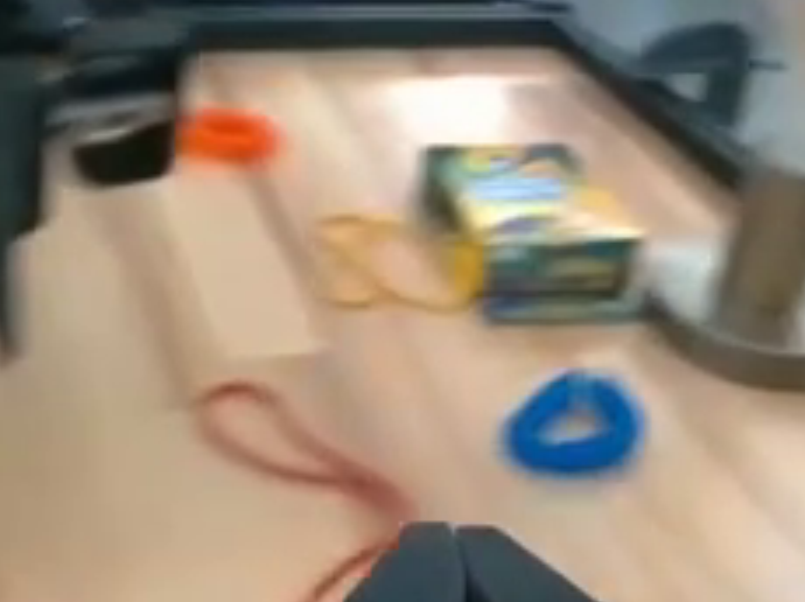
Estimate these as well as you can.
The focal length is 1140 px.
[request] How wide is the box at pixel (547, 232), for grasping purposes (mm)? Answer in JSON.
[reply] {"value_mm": 84}
